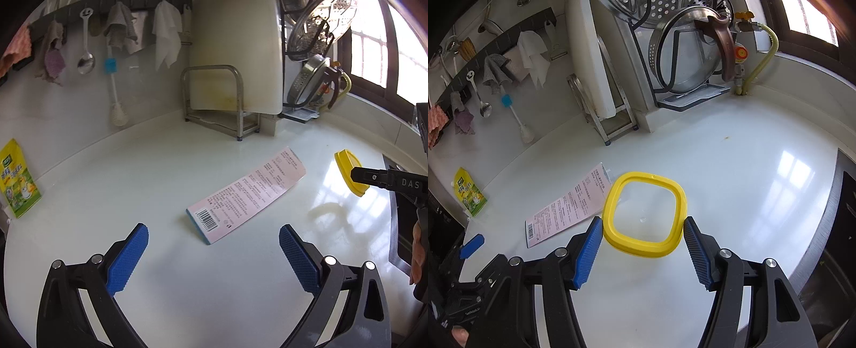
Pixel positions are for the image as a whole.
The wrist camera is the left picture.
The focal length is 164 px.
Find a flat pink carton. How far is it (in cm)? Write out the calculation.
Pixel: (247, 194)
Edge pixels: (239, 179), (259, 212)
Size in the image = √((259 − 239)² + (212 − 179)²) = 39 px
True size ≈ 5.2 cm
Depth = focal length × true size / size in the image = 164 × 5.2 / 39 = 21.9 cm
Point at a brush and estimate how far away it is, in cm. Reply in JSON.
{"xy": [113, 88], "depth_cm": 30.2}
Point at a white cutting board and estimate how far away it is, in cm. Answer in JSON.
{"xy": [250, 53], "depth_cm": 25.0}
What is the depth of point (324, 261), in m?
0.064
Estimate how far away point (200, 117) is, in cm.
44.0
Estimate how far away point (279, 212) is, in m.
0.204
